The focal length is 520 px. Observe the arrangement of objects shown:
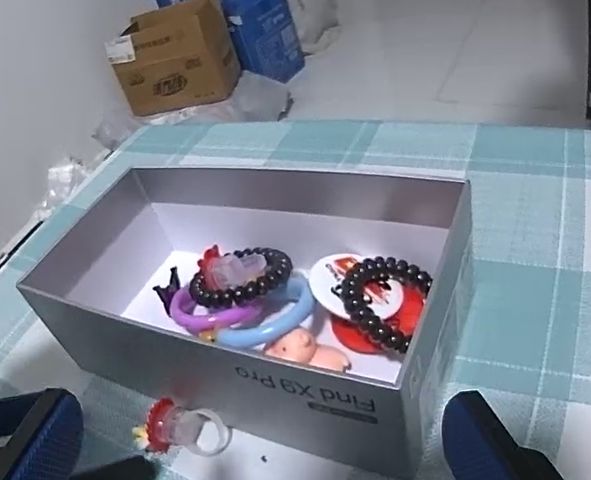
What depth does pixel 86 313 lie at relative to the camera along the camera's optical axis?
0.626ft

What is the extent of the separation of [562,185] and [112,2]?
127.5 cm

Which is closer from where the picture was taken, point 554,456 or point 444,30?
point 554,456

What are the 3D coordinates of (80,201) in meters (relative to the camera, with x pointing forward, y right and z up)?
(0.387, -0.171, 0.031)

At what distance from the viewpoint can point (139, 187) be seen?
28.0cm

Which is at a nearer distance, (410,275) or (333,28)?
(410,275)

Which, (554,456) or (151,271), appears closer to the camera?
(554,456)

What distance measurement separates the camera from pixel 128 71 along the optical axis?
1156mm

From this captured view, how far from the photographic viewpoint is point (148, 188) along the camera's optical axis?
0.920 feet

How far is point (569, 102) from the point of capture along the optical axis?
1.08m

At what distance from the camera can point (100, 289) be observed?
262mm

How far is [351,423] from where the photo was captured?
155 millimetres

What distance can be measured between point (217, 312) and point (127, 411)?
0.06m

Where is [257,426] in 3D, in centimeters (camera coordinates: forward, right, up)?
(19.1, -1.4, -7.2)

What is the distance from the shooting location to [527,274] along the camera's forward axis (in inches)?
8.96

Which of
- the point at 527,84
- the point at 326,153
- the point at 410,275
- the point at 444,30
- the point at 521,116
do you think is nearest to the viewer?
the point at 410,275

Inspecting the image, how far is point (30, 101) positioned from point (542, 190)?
112.1 cm

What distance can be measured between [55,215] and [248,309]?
229 mm

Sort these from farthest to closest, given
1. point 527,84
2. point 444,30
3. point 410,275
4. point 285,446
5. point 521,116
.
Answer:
point 444,30 > point 527,84 > point 521,116 > point 410,275 > point 285,446

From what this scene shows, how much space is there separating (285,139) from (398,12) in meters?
1.63

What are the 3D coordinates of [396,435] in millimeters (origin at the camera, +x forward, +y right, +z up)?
(149, 32, -60)

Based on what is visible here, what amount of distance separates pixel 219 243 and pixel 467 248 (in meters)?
0.14

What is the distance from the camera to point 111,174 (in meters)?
0.41
